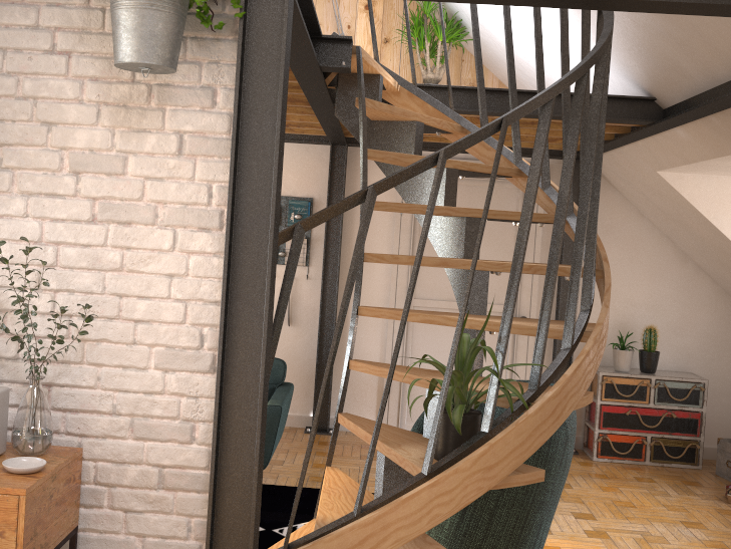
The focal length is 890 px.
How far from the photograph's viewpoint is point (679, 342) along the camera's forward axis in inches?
289

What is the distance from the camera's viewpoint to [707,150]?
196 inches

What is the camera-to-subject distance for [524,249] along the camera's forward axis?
9.87ft

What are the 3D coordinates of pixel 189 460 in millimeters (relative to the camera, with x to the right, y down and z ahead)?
(-527, 553, 2652)

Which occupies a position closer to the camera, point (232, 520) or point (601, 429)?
point (232, 520)

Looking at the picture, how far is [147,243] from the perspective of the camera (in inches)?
103

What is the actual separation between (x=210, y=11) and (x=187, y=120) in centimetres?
33

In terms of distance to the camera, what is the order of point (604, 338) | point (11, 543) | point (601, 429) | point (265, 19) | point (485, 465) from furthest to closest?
point (601, 429) > point (604, 338) > point (485, 465) > point (265, 19) > point (11, 543)

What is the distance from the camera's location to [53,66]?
260 centimetres

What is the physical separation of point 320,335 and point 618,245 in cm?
254

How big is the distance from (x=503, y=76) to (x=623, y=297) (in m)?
2.04

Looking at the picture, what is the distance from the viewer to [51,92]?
103 inches

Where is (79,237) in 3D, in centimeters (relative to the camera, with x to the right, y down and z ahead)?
(-86, -11, 263)

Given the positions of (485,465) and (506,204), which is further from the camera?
(506,204)

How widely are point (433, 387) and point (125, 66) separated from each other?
1661mm

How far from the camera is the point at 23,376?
2647 mm

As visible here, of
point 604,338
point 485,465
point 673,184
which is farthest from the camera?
point 673,184

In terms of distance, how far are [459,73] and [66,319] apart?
17.0ft

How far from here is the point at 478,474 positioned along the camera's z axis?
9.47ft

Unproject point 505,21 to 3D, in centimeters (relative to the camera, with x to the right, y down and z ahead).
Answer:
(71, -128, 450)

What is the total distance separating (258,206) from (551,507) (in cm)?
236

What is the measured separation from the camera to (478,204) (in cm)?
731

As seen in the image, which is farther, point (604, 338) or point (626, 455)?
point (626, 455)
